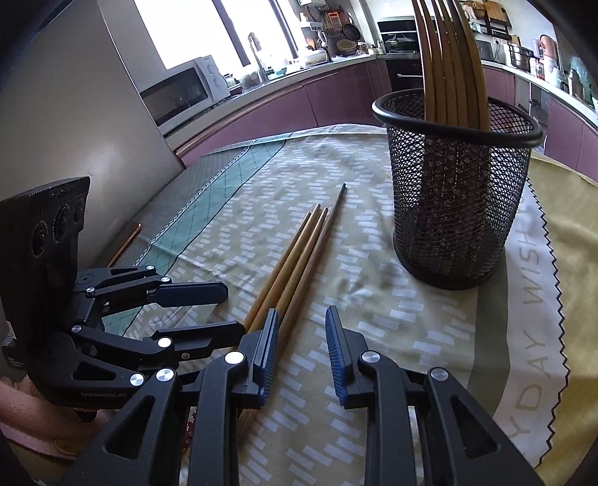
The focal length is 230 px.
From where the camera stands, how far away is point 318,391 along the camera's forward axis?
0.344 feet

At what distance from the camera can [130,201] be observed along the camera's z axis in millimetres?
385

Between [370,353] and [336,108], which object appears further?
[336,108]

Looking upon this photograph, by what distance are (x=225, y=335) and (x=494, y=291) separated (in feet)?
0.54

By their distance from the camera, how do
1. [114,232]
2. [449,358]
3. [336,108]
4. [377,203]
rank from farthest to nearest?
1. [336,108]
2. [114,232]
3. [377,203]
4. [449,358]

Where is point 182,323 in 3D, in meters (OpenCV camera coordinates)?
(-0.096, 0.052, 0.164)

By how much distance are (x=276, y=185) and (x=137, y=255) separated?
0.22 metres

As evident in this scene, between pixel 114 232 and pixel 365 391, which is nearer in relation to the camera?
pixel 365 391

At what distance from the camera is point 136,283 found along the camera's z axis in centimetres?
13.2

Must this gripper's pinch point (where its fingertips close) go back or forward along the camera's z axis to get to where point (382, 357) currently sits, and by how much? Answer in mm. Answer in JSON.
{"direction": "back", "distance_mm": 54}

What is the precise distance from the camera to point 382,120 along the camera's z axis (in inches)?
3.08

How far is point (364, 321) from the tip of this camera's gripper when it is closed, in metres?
0.04

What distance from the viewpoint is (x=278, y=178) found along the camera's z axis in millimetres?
263

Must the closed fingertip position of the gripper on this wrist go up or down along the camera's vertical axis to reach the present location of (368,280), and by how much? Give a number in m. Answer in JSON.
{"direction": "up", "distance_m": 0.023}

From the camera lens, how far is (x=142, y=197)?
40.5 cm

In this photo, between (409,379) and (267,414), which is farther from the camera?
(267,414)

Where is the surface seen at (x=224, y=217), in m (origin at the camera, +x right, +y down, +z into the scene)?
(-0.086, -0.047, 0.245)

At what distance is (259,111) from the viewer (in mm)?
710

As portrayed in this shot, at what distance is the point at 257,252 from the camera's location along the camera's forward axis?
0.621ft

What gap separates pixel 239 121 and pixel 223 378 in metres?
0.80

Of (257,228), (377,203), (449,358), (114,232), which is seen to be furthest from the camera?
(114,232)

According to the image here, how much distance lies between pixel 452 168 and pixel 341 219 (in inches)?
4.65

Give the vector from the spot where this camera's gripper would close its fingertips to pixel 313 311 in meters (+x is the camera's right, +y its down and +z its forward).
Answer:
(0.007, -0.005, 0.009)

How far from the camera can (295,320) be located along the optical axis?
13.7 cm

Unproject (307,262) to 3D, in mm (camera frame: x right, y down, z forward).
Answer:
(5, 2, 161)

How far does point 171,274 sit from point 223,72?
1608 millimetres

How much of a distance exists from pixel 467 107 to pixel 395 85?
2242 millimetres
